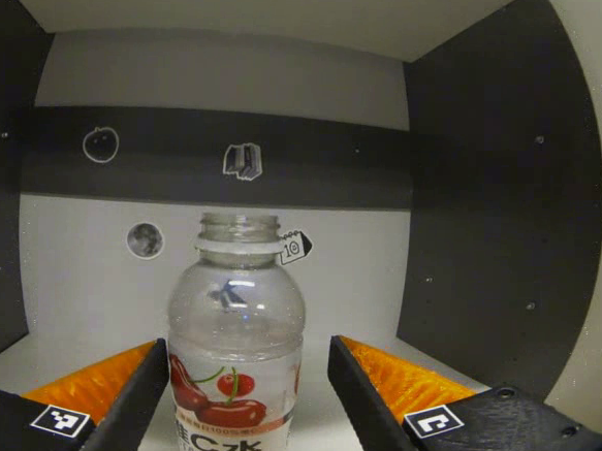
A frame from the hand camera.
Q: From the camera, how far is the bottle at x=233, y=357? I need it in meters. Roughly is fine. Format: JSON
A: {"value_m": 0.11}
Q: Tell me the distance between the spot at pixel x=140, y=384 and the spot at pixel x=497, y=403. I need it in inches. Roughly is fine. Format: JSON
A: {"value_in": 5}
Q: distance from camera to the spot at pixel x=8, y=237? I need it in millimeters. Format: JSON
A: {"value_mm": 246}
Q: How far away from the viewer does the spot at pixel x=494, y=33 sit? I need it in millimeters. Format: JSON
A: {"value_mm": 230}
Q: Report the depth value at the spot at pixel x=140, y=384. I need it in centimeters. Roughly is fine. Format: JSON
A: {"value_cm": 11}
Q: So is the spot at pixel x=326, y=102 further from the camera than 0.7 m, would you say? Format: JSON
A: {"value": false}
